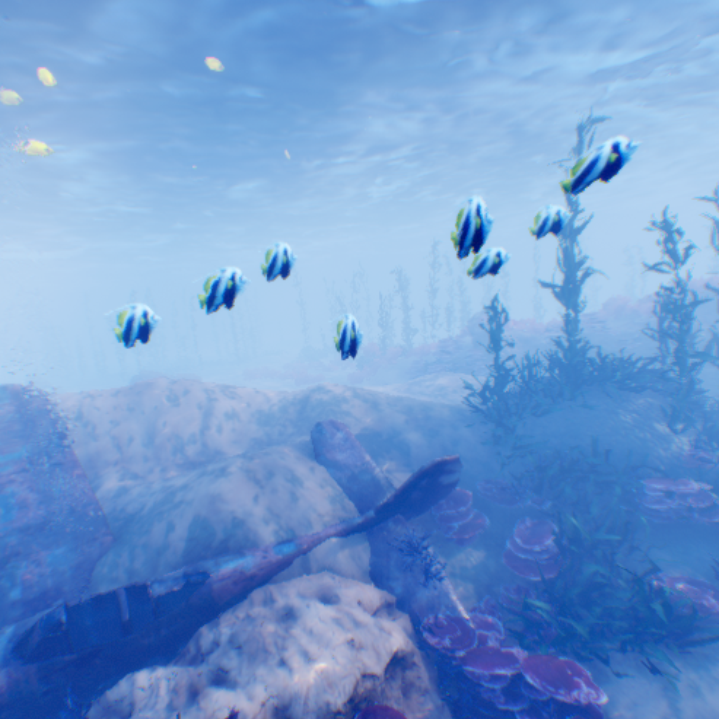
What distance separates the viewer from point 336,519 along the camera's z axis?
849cm

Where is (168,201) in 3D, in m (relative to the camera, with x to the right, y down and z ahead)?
(-12.76, -10.39, 31.24)

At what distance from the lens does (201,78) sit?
15.7m

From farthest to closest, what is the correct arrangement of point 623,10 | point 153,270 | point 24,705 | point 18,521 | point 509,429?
point 153,270 → point 623,10 → point 509,429 → point 18,521 → point 24,705

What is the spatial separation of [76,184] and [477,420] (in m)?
25.0

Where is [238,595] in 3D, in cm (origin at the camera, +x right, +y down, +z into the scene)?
(-196, 383, 731)

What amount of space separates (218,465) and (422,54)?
577 inches

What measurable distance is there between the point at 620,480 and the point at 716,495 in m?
1.73

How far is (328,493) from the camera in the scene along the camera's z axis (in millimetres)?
8949

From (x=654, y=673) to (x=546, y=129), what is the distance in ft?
82.4

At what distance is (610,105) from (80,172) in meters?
25.8

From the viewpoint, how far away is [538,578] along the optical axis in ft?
28.0

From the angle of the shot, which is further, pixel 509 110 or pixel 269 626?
pixel 509 110

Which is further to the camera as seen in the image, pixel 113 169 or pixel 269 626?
pixel 113 169

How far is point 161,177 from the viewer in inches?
1012

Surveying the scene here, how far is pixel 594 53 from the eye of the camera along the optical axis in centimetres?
1724

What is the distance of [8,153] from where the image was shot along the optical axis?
20.0 meters

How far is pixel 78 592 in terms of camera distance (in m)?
7.83

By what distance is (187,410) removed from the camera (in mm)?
12831

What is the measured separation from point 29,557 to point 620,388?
13.4m

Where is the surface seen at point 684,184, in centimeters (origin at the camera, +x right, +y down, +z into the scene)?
(3127, -1671, 4675)

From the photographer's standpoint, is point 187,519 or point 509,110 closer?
point 187,519

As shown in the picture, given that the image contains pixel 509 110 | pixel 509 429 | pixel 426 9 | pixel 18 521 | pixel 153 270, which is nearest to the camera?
pixel 18 521
